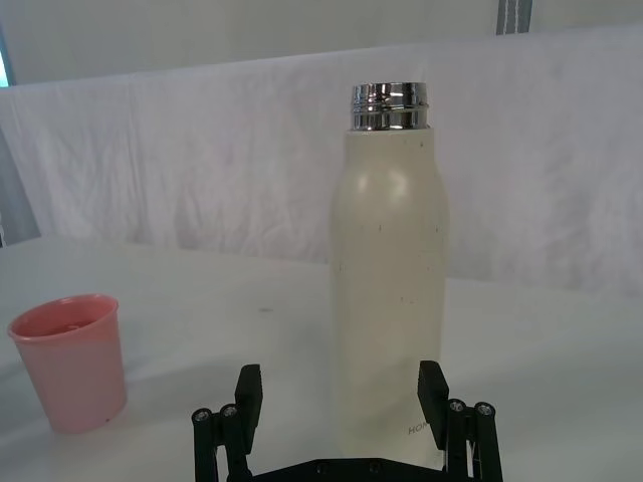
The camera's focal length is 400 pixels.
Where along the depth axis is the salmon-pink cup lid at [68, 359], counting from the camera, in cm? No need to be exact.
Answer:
26
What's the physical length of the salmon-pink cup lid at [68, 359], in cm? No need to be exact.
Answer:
10
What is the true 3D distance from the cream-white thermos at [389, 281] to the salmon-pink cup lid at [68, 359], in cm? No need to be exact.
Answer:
22
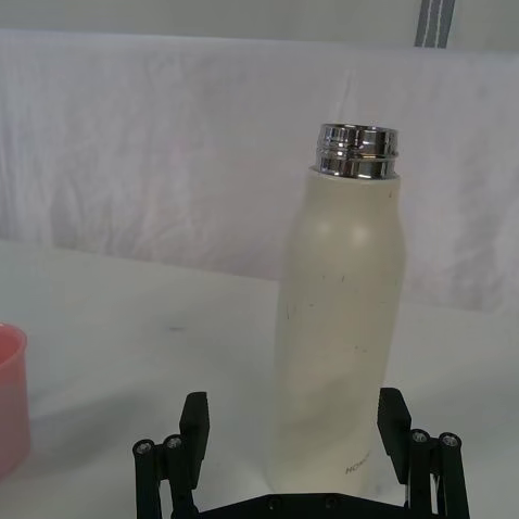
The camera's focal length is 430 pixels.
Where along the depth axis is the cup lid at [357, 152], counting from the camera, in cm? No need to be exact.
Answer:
20
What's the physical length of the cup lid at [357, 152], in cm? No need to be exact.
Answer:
4
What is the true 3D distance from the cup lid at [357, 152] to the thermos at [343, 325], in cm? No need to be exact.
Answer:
9
